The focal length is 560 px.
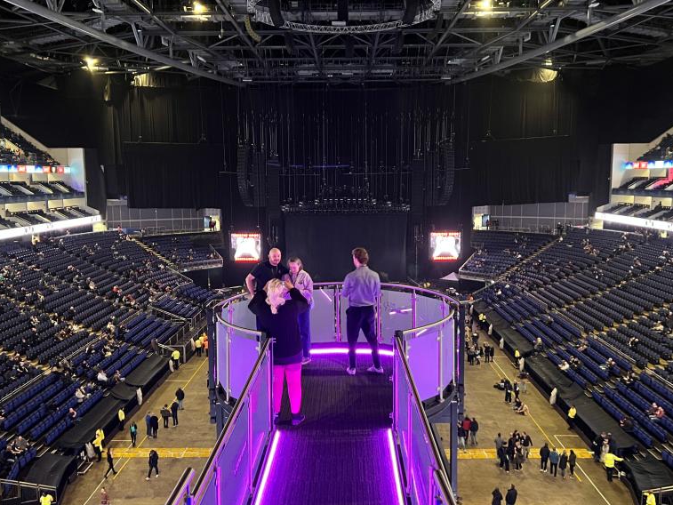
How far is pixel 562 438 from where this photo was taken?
16.7 metres

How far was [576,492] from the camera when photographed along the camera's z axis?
13.9m

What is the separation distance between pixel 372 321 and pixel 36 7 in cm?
1441

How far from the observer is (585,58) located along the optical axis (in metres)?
31.7

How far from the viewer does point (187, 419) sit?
716 inches

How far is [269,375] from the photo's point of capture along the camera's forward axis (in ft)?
21.3

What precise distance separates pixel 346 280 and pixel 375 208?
25.0m

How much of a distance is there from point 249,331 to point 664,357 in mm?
17206

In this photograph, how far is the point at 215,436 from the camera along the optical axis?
16.8 meters

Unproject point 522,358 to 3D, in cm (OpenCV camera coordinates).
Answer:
(740, 423, 2220)

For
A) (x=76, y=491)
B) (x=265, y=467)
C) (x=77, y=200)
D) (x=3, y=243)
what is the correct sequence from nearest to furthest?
(x=265, y=467)
(x=76, y=491)
(x=3, y=243)
(x=77, y=200)

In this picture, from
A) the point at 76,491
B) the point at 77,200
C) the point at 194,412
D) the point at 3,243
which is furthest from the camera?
the point at 77,200

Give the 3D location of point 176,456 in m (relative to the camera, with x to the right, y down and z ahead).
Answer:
(-4.50, 5.74, 15.68)

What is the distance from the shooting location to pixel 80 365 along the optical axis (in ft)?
63.6

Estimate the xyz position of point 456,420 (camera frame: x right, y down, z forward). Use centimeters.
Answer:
(174, 243, 808)

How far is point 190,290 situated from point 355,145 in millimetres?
13427

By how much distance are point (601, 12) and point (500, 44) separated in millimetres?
4407

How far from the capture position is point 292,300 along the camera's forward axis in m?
6.71

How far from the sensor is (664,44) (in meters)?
28.7

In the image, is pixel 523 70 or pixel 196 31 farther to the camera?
pixel 523 70

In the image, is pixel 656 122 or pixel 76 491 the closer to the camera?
pixel 76 491

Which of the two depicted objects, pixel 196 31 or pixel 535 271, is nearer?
pixel 196 31

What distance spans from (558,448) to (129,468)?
1198cm
